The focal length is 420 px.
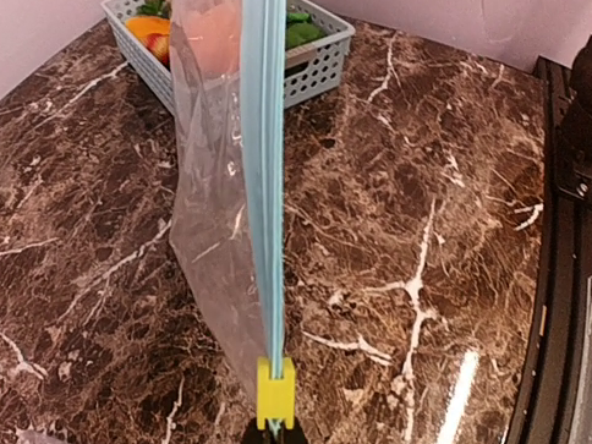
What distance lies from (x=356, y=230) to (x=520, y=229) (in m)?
0.168

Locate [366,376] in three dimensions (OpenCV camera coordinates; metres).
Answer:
(0.053, 0.113, 0.294)

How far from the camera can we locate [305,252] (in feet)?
1.164

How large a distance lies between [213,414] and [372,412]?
113 millimetres

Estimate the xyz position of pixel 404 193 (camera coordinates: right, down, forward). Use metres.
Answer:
(0.105, -0.027, 0.396)

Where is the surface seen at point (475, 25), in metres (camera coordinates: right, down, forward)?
(0.299, -0.318, 0.595)

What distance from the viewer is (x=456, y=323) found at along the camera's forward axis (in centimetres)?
31.9

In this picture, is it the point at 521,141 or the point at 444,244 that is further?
the point at 521,141

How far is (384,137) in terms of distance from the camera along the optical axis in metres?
0.441

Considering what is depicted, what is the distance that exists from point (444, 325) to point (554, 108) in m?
0.365

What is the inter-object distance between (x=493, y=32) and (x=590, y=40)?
27.9cm

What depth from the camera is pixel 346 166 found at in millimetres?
414

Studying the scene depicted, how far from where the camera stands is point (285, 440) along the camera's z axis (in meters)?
0.079

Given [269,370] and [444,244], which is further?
[444,244]

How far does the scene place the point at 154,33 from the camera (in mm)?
425

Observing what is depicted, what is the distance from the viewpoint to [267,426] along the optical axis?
0.085 meters

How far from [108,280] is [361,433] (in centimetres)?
23.7

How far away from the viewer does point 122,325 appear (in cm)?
30.9

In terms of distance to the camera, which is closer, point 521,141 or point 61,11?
point 521,141

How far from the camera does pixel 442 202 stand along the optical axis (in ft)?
1.284

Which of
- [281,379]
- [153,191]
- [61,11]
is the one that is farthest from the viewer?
[61,11]

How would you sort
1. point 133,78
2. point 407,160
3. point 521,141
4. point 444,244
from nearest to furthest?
point 444,244, point 407,160, point 521,141, point 133,78

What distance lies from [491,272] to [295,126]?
0.821ft
